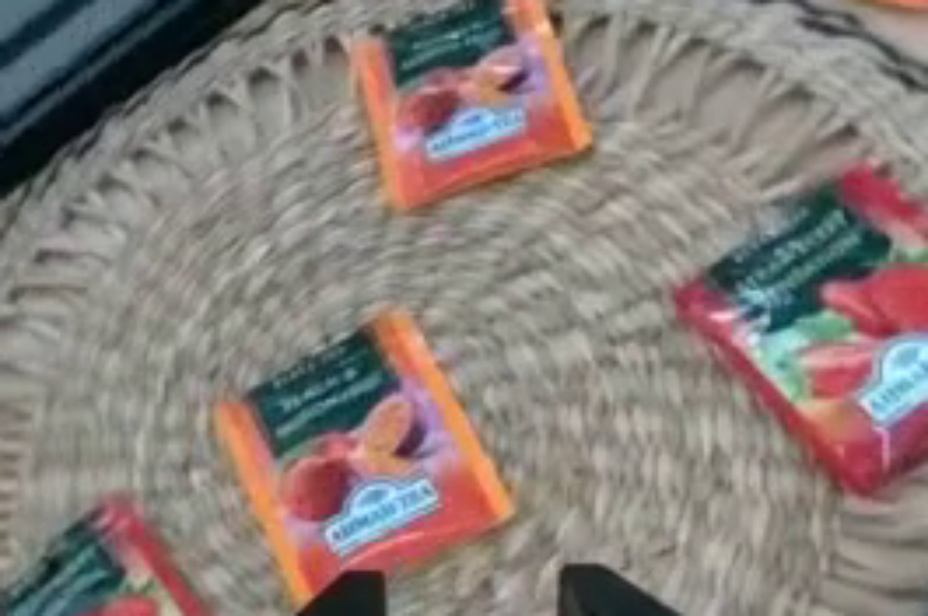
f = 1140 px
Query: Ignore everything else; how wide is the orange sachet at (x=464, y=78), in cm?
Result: 6.4 centimetres.
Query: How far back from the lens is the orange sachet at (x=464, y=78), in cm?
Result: 36.7 centimetres.
